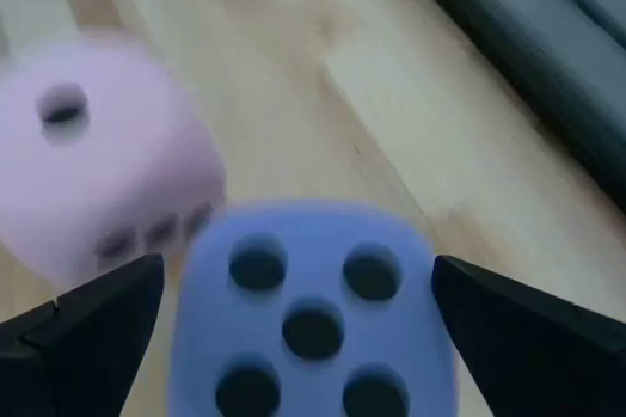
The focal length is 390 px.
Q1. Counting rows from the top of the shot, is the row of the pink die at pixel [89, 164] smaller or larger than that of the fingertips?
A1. The row number is smaller for the pink die at pixel [89, 164].

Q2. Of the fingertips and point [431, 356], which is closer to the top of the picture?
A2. The fingertips are nearer the top of the picture than point [431, 356].

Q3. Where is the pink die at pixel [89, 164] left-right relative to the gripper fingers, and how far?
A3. Roughly 6.9cm to the left for the pink die at pixel [89, 164].

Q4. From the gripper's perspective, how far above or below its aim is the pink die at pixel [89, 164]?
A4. Shift 2.2cm up to line up.

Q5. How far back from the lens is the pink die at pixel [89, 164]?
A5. About 12.8cm from the camera.

